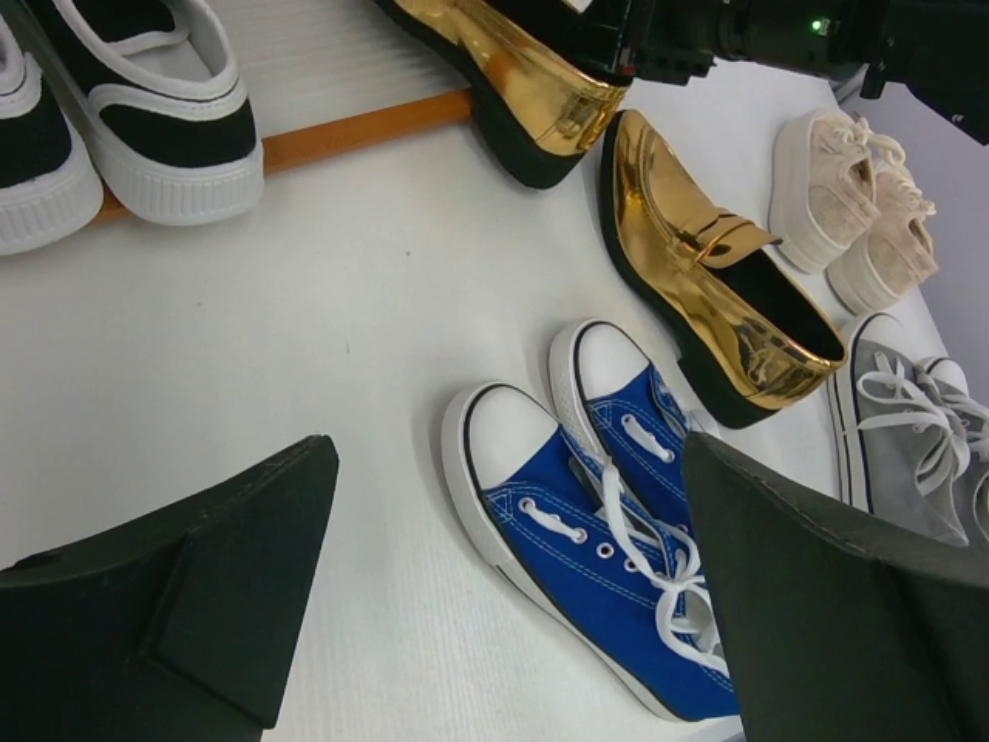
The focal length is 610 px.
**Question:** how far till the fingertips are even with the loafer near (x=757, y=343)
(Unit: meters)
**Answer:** 0.222 m

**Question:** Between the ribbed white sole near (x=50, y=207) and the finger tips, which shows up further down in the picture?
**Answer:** the finger tips

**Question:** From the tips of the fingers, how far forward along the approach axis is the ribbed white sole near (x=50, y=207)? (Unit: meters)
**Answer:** 0.125 m

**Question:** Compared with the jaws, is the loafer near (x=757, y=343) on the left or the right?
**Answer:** right

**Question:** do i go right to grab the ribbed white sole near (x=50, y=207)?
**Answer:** no

